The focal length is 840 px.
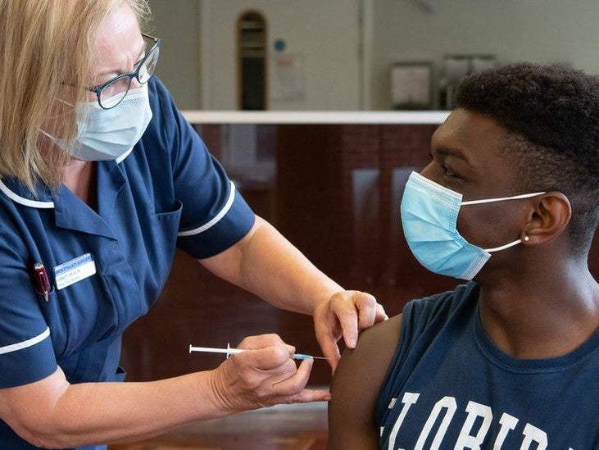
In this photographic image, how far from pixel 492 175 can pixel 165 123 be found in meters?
0.73

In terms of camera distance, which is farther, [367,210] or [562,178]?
[367,210]

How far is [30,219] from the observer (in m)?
1.45

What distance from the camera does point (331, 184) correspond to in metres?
3.49

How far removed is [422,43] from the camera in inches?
242

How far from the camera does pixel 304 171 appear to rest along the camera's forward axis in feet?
11.4

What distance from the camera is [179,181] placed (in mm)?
1738

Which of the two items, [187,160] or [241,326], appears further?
[241,326]

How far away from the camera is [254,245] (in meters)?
1.81

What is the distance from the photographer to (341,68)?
6113 mm

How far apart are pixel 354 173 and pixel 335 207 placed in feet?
0.54

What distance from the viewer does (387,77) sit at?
20.3 feet

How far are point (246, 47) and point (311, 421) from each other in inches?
133

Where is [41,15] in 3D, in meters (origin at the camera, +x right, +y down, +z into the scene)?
(-0.42, -0.34, 1.35)

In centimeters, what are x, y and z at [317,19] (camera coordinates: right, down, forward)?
(13, -149, 609)

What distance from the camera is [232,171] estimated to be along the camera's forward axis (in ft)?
11.4

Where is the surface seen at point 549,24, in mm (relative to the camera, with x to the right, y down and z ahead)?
(1838, -1476, 6160)

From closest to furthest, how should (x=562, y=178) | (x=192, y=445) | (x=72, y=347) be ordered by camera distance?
(x=562, y=178) < (x=72, y=347) < (x=192, y=445)

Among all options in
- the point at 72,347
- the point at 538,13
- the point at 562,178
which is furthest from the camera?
the point at 538,13

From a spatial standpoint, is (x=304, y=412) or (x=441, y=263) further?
(x=304, y=412)

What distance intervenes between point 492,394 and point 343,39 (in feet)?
16.7

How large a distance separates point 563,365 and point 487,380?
118 mm

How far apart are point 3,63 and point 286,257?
2.24 ft
